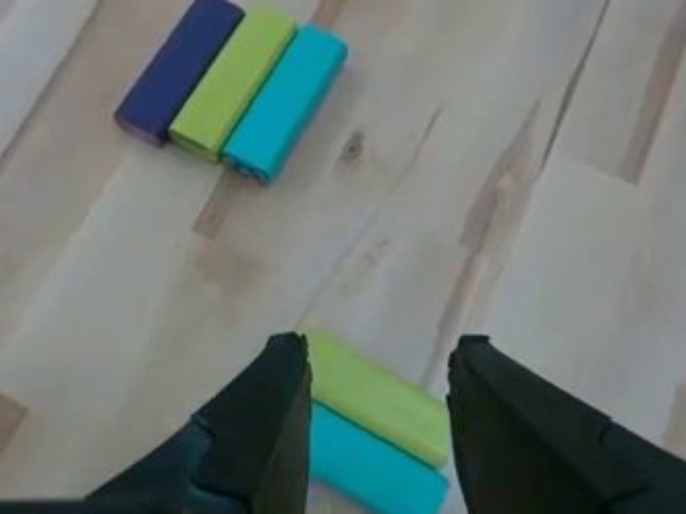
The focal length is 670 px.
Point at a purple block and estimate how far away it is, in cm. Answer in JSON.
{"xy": [160, 92], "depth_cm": 30.0}
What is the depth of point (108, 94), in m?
0.313
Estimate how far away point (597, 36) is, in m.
0.336
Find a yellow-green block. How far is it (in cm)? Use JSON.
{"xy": [206, 119], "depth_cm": 29.7}
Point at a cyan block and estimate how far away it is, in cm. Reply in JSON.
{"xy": [303, 75], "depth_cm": 30.5}
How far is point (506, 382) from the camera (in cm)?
8.6
